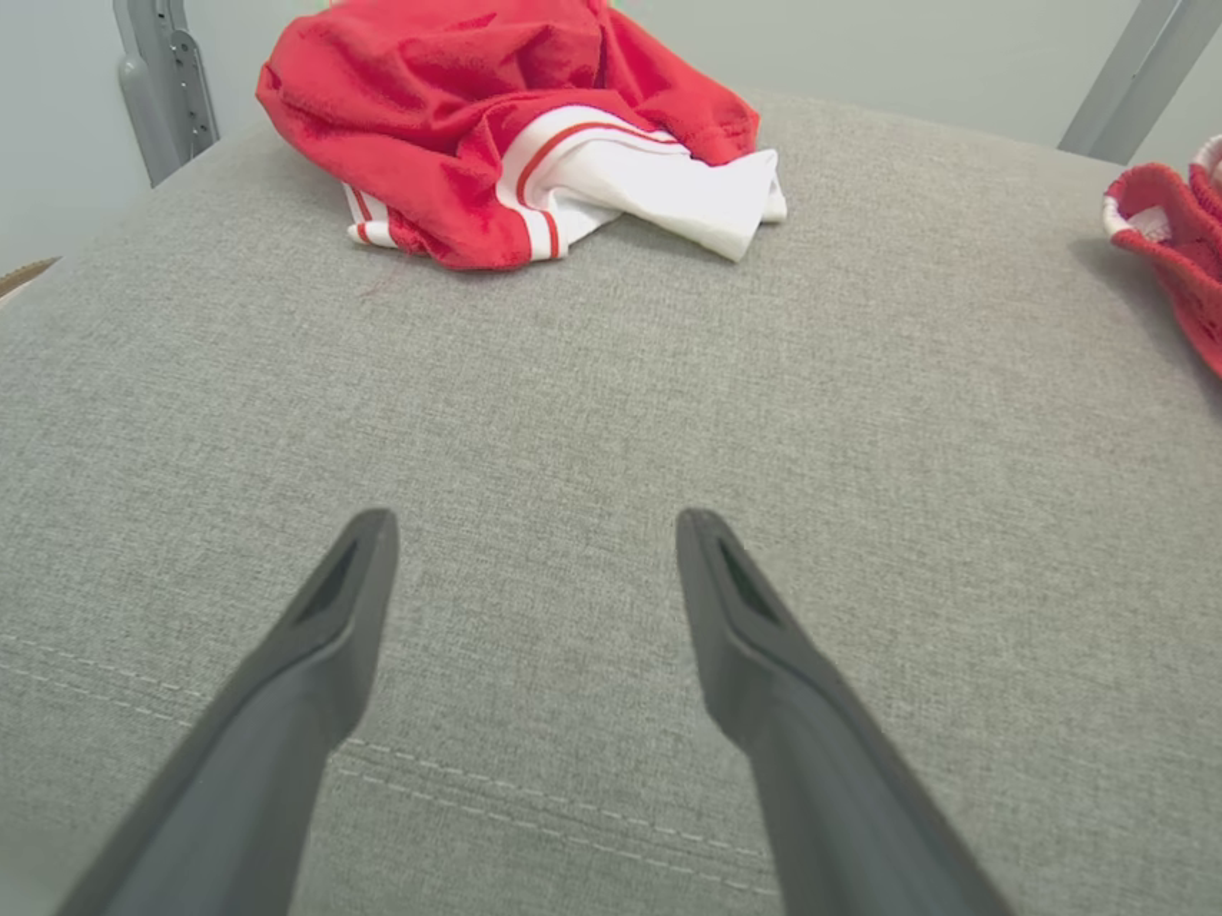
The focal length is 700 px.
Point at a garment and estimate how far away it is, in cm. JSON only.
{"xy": [505, 123], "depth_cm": 27.2}
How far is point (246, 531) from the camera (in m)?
0.198
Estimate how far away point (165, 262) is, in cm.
27.4
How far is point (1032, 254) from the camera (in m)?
0.295
